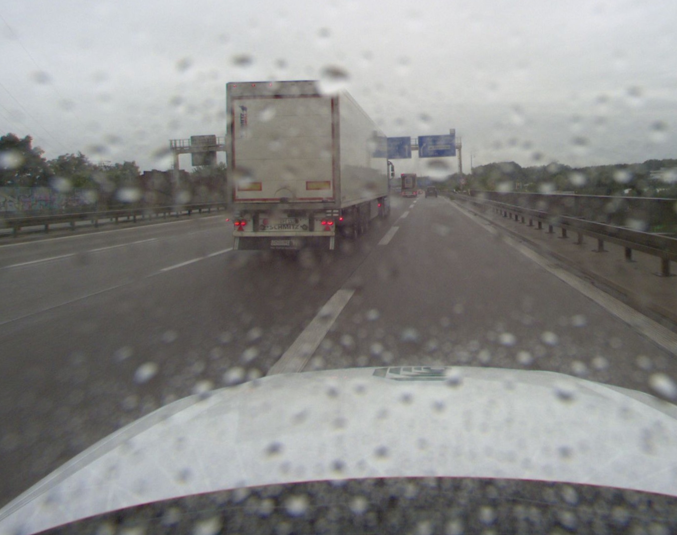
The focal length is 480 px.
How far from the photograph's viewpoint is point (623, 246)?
7195 millimetres

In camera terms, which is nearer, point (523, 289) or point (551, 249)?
point (523, 289)

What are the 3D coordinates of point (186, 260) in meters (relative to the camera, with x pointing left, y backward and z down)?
(2.99, -10.46, -0.20)

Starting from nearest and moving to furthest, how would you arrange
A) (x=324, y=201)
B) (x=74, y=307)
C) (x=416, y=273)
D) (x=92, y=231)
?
(x=74, y=307) → (x=416, y=273) → (x=324, y=201) → (x=92, y=231)

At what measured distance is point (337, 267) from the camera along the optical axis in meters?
10.1

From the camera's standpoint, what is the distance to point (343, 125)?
11314mm

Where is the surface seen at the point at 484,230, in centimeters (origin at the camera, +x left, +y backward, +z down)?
(-511, -1633, -125)

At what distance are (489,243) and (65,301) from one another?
9.24m

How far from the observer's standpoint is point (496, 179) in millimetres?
53427

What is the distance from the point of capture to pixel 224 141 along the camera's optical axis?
219ft

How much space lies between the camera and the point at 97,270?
10725 millimetres

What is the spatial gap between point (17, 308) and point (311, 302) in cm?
397

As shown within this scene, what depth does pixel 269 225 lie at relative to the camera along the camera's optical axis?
10226mm

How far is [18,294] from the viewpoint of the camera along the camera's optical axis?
8582 mm

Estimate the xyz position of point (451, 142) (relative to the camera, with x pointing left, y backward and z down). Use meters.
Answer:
(-18.27, -73.52, -19.50)

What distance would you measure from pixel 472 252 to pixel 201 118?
650 centimetres

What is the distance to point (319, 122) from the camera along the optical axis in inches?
381

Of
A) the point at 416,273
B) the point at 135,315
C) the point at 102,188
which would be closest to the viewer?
the point at 135,315

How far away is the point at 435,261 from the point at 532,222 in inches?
317

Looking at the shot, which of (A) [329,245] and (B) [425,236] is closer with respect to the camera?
(A) [329,245]

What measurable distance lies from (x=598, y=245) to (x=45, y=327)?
9151 millimetres

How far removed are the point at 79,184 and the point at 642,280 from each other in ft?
183

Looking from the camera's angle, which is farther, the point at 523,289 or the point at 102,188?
the point at 102,188
